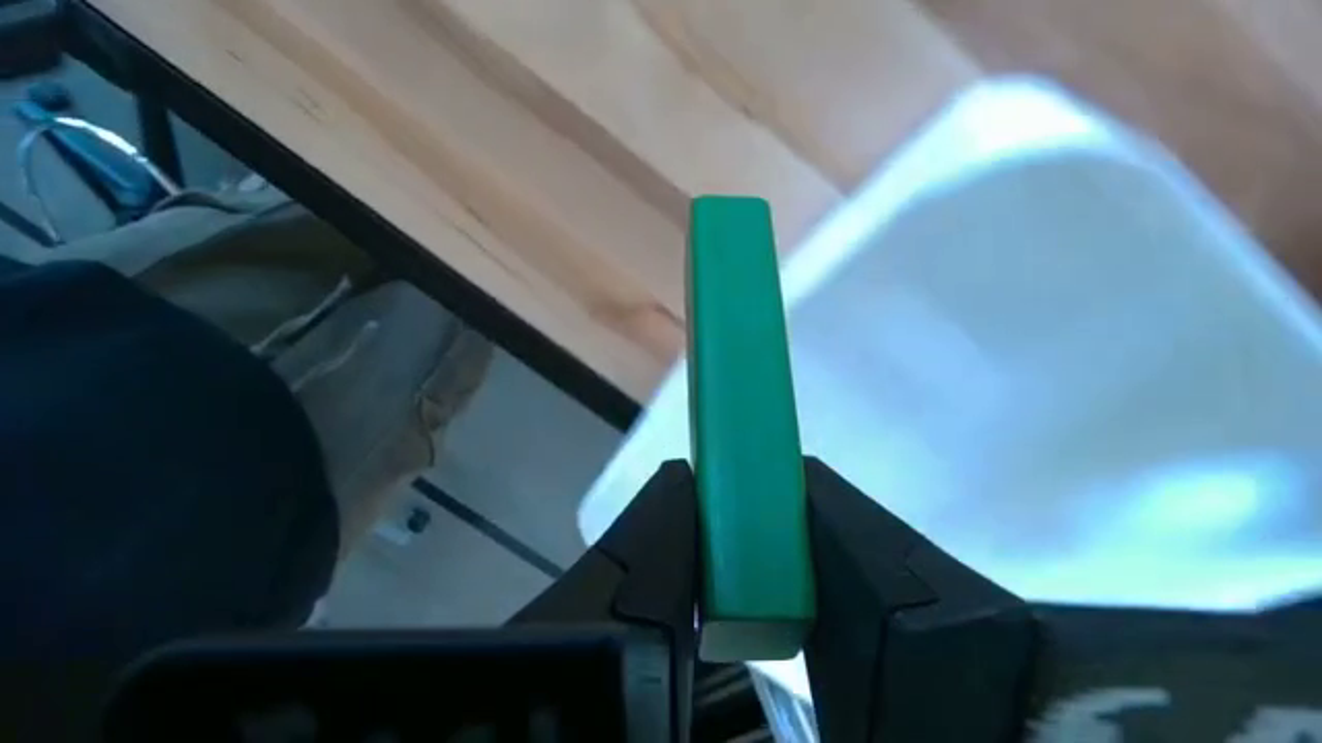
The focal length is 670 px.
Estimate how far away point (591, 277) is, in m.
0.269
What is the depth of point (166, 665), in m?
0.036
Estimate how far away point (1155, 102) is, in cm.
18.2
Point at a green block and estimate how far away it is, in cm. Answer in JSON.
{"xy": [759, 599], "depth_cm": 7.9}
